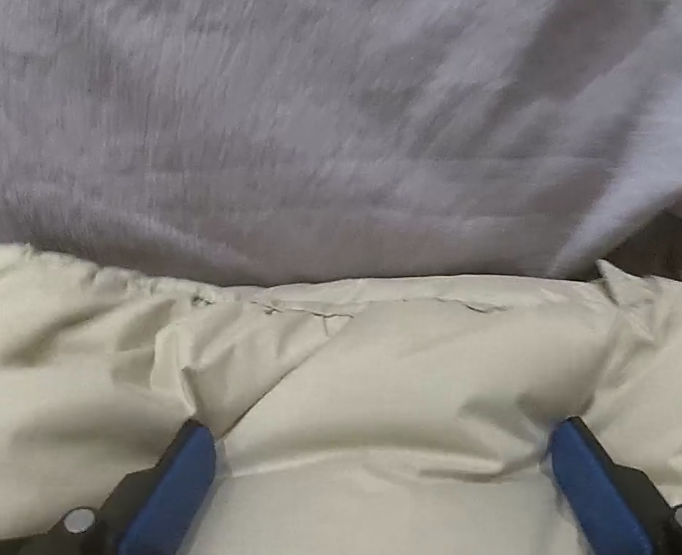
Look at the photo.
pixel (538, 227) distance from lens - 15.9 centimeters
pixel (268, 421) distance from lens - 11.1 centimeters
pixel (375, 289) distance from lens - 16.1 centimeters
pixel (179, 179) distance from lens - 15.1 centimeters
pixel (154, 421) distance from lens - 11.3 centimeters
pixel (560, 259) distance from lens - 16.8 centimeters
